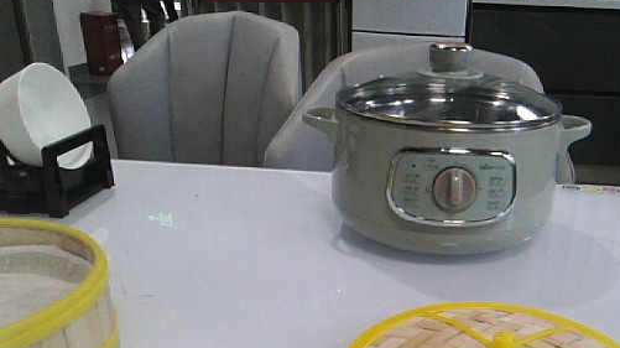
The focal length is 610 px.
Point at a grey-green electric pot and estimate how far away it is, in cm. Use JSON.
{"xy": [447, 149], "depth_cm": 55.2}
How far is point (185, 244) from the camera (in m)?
0.633
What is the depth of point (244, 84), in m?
1.459
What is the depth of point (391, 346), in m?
0.426
